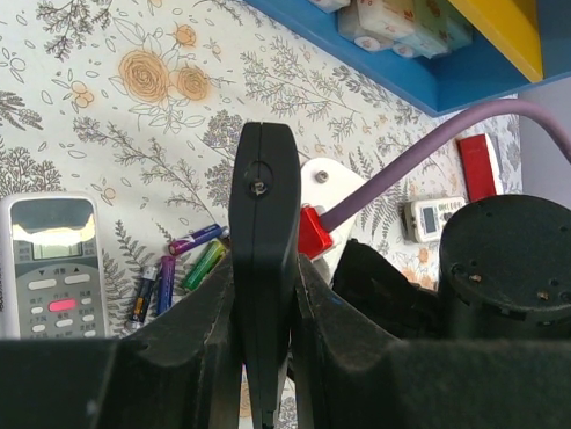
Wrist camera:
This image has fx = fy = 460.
[request] I'm trying to figure out if the remote control seen at (55, 270) or the surface at (314, 68) is closer to the camera. Which?
[reply] remote control seen at (55, 270)
[request] Check: the surface at (133, 96) nearer than 20 centimeters to camera? True or false?
[reply] false
[request] What is the distance between the camera and the surface at (116, 202)? (Unit: cm) Number only.
[reply] 29.9
[request] Find the depth of the surface at (388, 210). (Unit: cm) Number only.
[reply] 52.1
[request] Say the depth of the surface at (68, 9). (Unit: cm) Number only.
[reply] 29.3
[request] closest to cam between the surface at (130, 16) and the surface at (519, 245)?
[reply] surface at (519, 245)
[request] Any idea how far the surface at (519, 245) is from the remote control seen at (55, 270)? (Unit: cm) Number only.
[reply] 23.3
[request] Please give distance of the surface at (133, 96) from the surface at (388, 210). (Unit: cm) Number only.
[reply] 31.3
